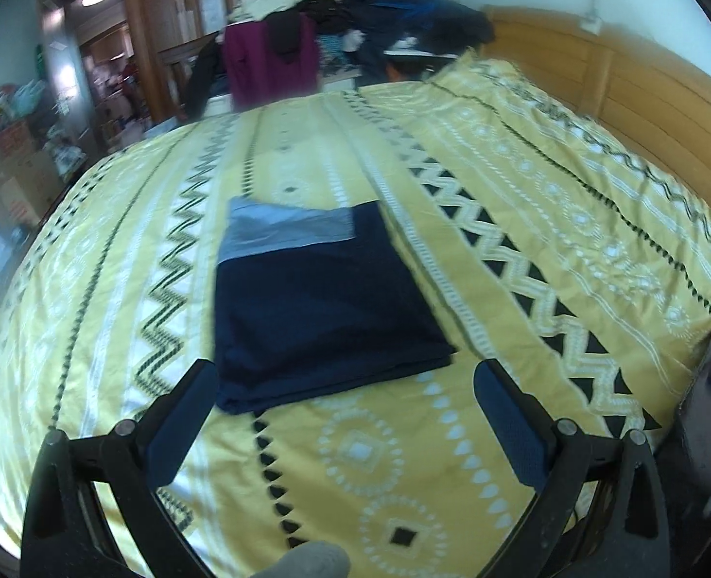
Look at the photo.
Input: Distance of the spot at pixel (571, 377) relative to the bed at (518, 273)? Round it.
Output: approx. 18 centimetres
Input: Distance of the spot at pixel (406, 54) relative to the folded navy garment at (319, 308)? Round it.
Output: approx. 135 centimetres
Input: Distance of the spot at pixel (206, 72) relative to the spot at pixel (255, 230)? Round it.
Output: approx. 139 centimetres
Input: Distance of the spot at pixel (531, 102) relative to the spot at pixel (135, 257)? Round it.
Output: approx. 117 centimetres
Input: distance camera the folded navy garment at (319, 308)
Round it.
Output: approx. 34 centimetres
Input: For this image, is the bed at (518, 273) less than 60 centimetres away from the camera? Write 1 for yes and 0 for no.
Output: 1
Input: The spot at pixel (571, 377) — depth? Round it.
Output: approx. 29 centimetres
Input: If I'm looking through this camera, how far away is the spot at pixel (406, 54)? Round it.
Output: approx. 105 centimetres
